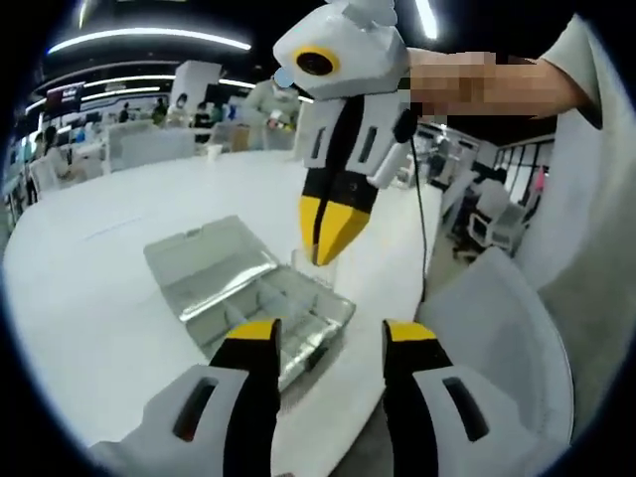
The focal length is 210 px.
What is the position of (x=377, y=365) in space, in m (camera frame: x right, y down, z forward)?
(0.062, 0.165, 0.218)

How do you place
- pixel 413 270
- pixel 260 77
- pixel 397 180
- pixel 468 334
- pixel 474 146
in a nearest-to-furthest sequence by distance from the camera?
1. pixel 468 334
2. pixel 413 270
3. pixel 397 180
4. pixel 260 77
5. pixel 474 146

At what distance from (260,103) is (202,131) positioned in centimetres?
159.2

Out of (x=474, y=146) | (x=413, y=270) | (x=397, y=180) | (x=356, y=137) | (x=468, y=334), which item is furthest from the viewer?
(x=474, y=146)

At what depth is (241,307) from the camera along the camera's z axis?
9.17 inches

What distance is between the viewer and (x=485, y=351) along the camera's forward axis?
0.523 ft

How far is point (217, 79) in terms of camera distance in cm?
312.1

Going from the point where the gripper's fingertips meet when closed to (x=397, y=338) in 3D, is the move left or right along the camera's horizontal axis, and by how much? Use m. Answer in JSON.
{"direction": "right", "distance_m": 0.036}

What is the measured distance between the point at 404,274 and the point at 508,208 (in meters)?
2.234

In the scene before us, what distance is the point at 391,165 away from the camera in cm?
12.2

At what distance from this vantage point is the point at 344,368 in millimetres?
209

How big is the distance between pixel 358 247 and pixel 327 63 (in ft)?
1.304

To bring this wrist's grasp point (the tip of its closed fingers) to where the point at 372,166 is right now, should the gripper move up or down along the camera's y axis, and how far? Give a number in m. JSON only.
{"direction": "up", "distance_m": 0.090}

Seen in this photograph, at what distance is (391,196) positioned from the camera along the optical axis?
93.7 centimetres

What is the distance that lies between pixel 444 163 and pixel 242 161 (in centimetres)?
485.8

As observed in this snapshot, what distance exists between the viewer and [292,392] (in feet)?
0.559

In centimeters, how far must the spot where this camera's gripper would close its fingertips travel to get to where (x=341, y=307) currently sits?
12.1

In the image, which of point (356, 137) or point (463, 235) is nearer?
point (356, 137)

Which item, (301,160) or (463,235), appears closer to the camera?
(301,160)

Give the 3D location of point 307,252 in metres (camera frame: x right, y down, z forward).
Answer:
(-0.014, 0.015, 0.149)

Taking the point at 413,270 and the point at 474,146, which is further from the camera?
the point at 474,146

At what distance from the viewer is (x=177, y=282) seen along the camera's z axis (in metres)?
0.201

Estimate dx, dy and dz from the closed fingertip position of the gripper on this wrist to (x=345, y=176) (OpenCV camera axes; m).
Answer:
(0.014, -0.086, 0.010)

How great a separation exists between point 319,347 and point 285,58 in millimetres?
236

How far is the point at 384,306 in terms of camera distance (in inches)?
12.40

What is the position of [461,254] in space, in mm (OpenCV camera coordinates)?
(1702, 297, 2276)

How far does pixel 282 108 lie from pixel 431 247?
135.8 centimetres
